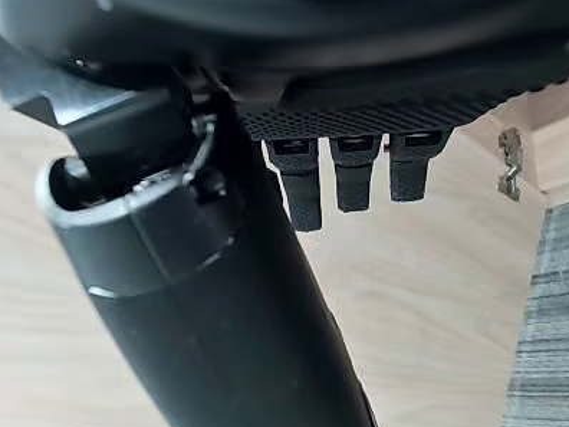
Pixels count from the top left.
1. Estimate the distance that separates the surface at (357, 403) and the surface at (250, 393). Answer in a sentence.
The Euclidean distance from the surface at (357, 403) to the surface at (250, 393) measures 2.4 cm.
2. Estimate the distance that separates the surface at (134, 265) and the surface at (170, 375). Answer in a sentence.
The Euclidean distance from the surface at (134, 265) to the surface at (170, 375) measures 2.1 cm.
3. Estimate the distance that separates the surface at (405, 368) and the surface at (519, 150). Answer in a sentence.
The Euclidean distance from the surface at (405, 368) to the surface at (519, 150) measures 37.3 cm.
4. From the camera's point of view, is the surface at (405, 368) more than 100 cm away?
No.
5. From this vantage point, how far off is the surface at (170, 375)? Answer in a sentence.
The surface at (170, 375) appears at a camera distance of 7.0 cm.
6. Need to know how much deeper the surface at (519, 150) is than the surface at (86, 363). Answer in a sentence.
Along the optical axis, the surface at (519, 150) is offset behind the surface at (86, 363) by 32.2 cm.
